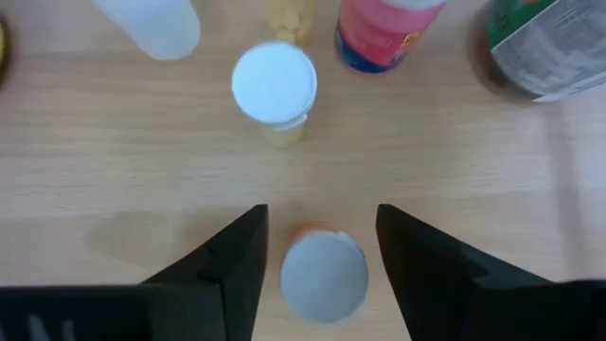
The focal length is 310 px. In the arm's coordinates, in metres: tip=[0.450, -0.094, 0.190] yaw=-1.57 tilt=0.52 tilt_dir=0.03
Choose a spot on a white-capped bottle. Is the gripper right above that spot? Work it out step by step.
White-capped bottle: pixel (276, 83)
Where the gripper would land: (330, 221)
Error right in the image ≈ -0.019 m
Error up in the image ≈ 0.042 m
Image right, in the arm's axes = (cos(yaw), sin(yaw)) = (cos(-1.57), sin(-1.57)) = (0.001, -1.000)
Image up, in the arm's axes = (-sin(yaw), cos(yaw)) = (1.000, 0.001)
Move = error right * image right + error up * image up = -0.019 * (0.001, -1.000) + 0.042 * (1.000, 0.001) = (0.042, 0.019) m
New position = tip + move = (0.450, -0.094) + (0.042, 0.019) = (0.492, -0.075) m
Distance to move = sqrt(0.042^2 + 0.019^2) = 0.046 m
Lined up (within 0.02 m)? 0.046 >= 0.02, so no
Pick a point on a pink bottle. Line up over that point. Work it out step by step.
Pink bottle: pixel (383, 33)
Where the gripper would land: (330, 221)
Error right in the image ≈ 0.020 m
Error up in the image ≈ 0.071 m
Image right, in the arm's axes = (cos(yaw), sin(yaw)) = (cos(-1.57), sin(-1.57)) = (0.001, -1.000)
Image up, in the arm's axes = (-sin(yaw), cos(yaw)) = (1.000, 0.001)
Move = error right * image right + error up * image up = 0.020 * (0.001, -1.000) + 0.071 * (1.000, 0.001) = (0.071, -0.020) m
New position = tip + move = (0.450, -0.094) + (0.071, -0.020) = (0.521, -0.114) m
Distance to move = sqrt(0.071^2 + (-0.020)^2) = 0.074 m
Lined up before moving (within 0.02 m)? 0.074 >= 0.02, so no
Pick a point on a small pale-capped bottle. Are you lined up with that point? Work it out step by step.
Small pale-capped bottle: pixel (324, 278)
Where the gripper would land: (330, 221)
Error right in the image ≈ -0.004 m
Error up in the image ≈ -0.016 m
Image right, in the arm's axes = (cos(yaw), sin(yaw)) = (cos(-1.57), sin(-1.57)) = (0.001, -1.000)
Image up, in the arm's axes = (-sin(yaw), cos(yaw)) = (1.000, 0.001)
Move = error right * image right + error up * image up = -0.004 * (0.001, -1.000) + (-0.016) * (1.000, 0.001) = (-0.016, 0.004) m
New position = tip + move = (0.450, -0.094) + (-0.016, 0.004) = (0.434, -0.090) m
Distance to move = sqrt((-0.016)^2 + 0.004^2) = 0.016 m
Lined up (within 0.02 m)? 0.016 < 0.02, so yes
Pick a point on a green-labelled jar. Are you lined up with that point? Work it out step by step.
Green-labelled jar: pixel (544, 47)
Where the gripper would land: (330, 221)
Error right in the image ≈ 0.085 m
Error up in the image ≈ 0.068 m
Image right, in the arm's axes = (cos(yaw), sin(yaw)) = (cos(-1.57), sin(-1.57)) = (0.001, -1.000)
Image up, in the arm's axes = (-sin(yaw), cos(yaw)) = (1.000, 0.001)
Move = error right * image right + error up * image up = 0.085 * (0.001, -1.000) + 0.068 * (1.000, 0.001) = (0.068, -0.085) m
New position = tip + move = (0.450, -0.094) + (0.068, -0.085) = (0.518, -0.179) m
Distance to move = sqrt(0.068^2 + (-0.085)^2) = 0.109 m
Lined up (within 0.02 m)? 0.109 >= 0.02, so no
